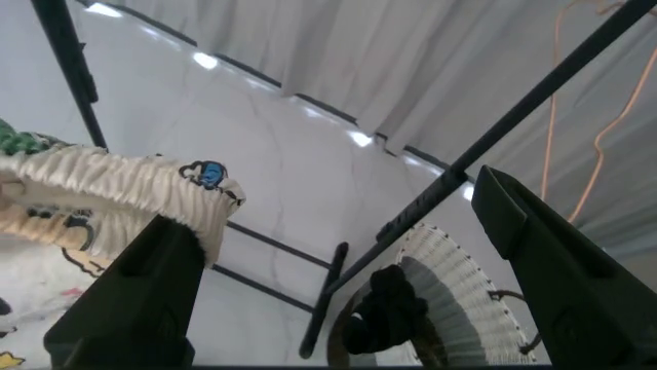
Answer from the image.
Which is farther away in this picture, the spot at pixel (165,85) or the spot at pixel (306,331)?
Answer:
the spot at pixel (165,85)
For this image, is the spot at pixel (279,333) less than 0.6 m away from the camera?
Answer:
no
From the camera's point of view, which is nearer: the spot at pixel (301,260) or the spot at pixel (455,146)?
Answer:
the spot at pixel (301,260)
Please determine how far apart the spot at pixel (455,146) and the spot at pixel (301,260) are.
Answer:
0.88 m
